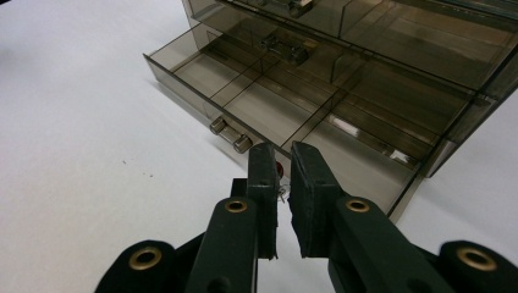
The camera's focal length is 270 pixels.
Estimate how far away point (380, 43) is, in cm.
13.4
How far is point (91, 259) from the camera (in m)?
0.166
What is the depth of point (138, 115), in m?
0.234
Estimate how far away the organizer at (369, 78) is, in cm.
16.7
